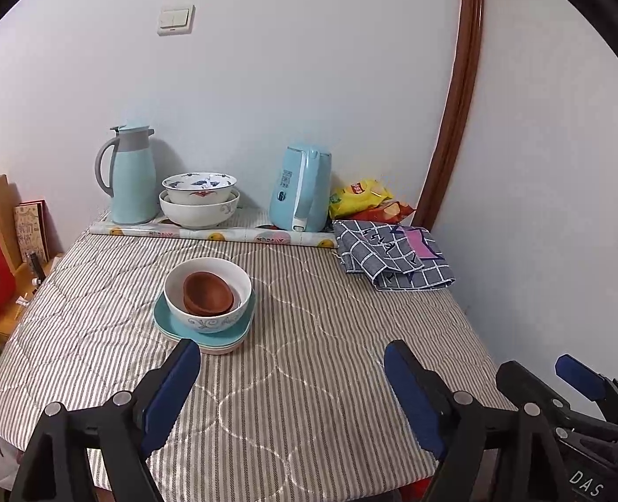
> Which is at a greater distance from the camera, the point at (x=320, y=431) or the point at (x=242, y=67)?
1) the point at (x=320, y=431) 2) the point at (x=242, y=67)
2
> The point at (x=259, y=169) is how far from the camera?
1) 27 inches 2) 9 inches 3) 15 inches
1
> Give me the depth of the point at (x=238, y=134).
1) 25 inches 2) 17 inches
1
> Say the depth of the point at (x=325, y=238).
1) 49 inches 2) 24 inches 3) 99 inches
2
